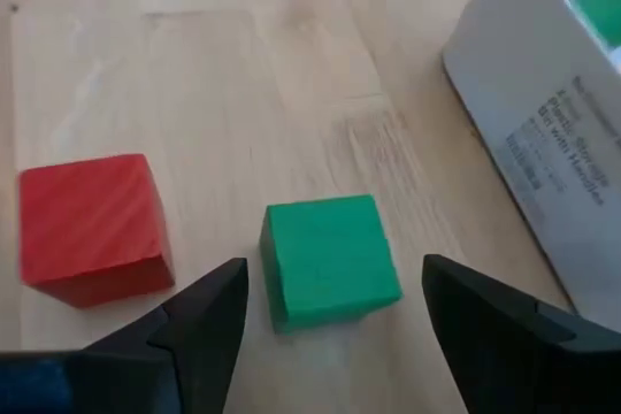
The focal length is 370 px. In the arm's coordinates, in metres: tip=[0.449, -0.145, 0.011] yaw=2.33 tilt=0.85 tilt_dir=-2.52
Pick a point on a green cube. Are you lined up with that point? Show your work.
Green cube: pixel (329, 259)
Spot straight below the gripper: (331, 273)
Gap right in the image ≈ -0.004 m
Gap up in the image ≈ -0.002 m
Image right, in the arm's axes = (cos(yaw), sin(yaw)) = (cos(2.33), sin(2.33)) = (-0.688, 0.725)
Image up, in the arm's axes = (-sin(yaw), cos(yaw)) = (-0.725, -0.688)
Move = gap right · image right + gap up · image up = -0.004 · (-0.688, 0.725) + (-0.002) · (-0.725, -0.688) = (0.004, -0.002) m
Target = tip + move = (0.449, -0.145) + (0.004, -0.002) = (0.453, -0.147) m
Length of the move = √(0.004² + (-0.002)²) = 0.004 m
Lined up (within 0.02 m)? 0.004 < 0.02, so yes
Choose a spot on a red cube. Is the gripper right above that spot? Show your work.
Red cube: pixel (94, 225)
Spot straight below the gripper: (331, 273)
Gap right in the image ≈ -0.060 m
Gap up in the image ≈ 0.002 m
Image right, in the arm's axes = (cos(yaw), sin(yaw)) = (cos(2.33), sin(2.33)) = (-0.688, 0.725)
Image up, in the arm's axes = (-sin(yaw), cos(yaw)) = (-0.725, -0.688)
Move = gap right · image right + gap up · image up = -0.060 · (-0.688, 0.725) + 0.002 · (-0.725, -0.688) = (0.040, -0.045) m
Target = tip + move = (0.449, -0.145) + (0.040, -0.045) = (0.489, -0.190) m
Length of the move = √(0.040² + (-0.045)²) = 0.060 m
Lined up (within 0.02 m)? 0.060 ≥ 0.02, so no
